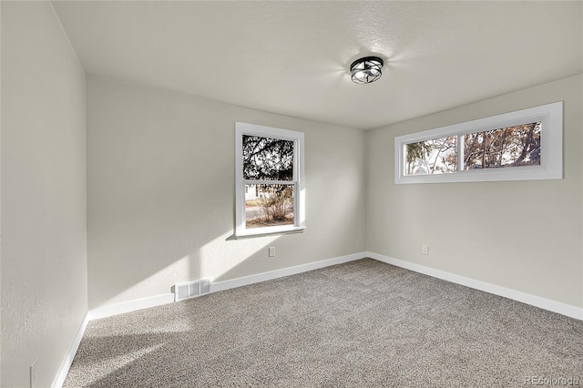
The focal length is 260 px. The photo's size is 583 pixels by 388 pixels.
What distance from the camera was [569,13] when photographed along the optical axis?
5.36ft

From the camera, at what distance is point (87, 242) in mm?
2453

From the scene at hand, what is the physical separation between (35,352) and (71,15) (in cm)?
198

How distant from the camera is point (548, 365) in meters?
1.83

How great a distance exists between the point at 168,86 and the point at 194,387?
2.70 metres

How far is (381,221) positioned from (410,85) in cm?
240

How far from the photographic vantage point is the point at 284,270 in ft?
12.2

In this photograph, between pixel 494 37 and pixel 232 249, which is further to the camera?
pixel 232 249

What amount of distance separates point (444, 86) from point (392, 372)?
273cm

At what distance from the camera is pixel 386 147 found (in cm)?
433

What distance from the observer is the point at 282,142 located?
3.81 meters

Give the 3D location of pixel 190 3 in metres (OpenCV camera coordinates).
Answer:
(-0.60, -1.14, 1.55)

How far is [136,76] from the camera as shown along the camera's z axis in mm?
2504

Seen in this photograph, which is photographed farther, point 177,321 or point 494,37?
point 177,321

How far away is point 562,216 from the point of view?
2.60m

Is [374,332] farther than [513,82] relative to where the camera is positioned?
No

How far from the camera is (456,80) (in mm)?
2594

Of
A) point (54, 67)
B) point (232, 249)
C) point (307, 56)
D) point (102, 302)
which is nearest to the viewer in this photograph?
point (54, 67)

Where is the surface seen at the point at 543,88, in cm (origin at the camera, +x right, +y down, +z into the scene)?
(265, -111, 271)

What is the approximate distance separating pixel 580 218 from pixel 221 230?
12.2 feet

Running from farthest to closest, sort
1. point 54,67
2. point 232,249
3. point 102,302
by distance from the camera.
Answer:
point 232,249 → point 102,302 → point 54,67

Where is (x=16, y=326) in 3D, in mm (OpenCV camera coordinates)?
(-1203, 581, 1131)

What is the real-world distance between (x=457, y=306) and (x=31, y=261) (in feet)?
11.5
